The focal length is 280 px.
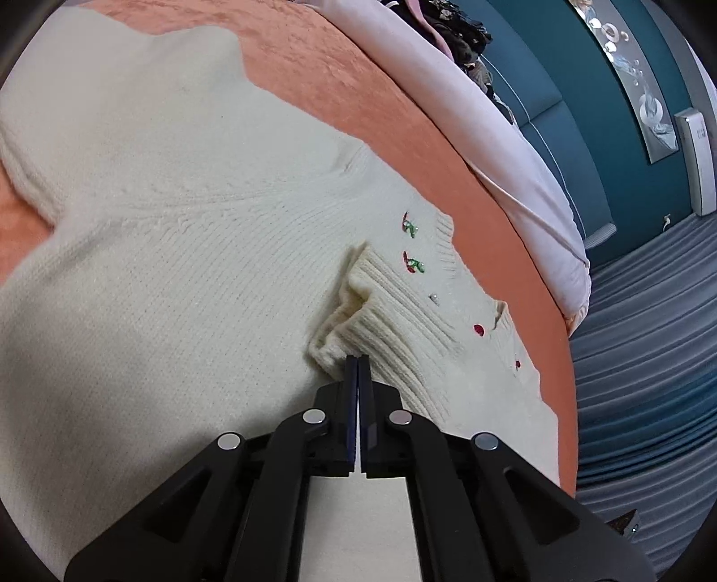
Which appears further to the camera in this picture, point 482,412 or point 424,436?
point 482,412

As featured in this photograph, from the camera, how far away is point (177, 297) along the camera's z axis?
3.40 inches

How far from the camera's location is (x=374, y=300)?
0.131m

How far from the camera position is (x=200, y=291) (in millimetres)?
94

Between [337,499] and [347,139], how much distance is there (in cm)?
23.5

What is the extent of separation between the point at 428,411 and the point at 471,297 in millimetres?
148

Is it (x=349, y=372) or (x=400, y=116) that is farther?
(x=400, y=116)

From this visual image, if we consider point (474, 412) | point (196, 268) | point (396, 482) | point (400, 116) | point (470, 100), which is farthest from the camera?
point (470, 100)

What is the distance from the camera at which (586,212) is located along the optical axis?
128.7 centimetres

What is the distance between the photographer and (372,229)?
0.176 meters

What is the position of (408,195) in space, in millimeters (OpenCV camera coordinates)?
(42, -82, 221)

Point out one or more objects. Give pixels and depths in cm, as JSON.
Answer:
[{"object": "cardigan", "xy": [179, 278], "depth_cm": 8.9}]

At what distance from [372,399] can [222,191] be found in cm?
11.0

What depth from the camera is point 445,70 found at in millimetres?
452

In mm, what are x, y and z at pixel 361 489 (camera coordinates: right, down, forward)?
(2, 98, 111)

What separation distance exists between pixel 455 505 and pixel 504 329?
11.45 inches

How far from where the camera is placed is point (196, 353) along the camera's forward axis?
8.6 cm

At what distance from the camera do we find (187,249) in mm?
94
